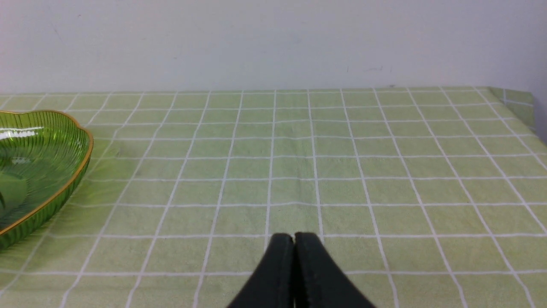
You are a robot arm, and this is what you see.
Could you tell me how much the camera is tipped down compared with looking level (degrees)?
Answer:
about 35 degrees
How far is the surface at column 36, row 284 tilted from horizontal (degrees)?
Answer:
about 0 degrees
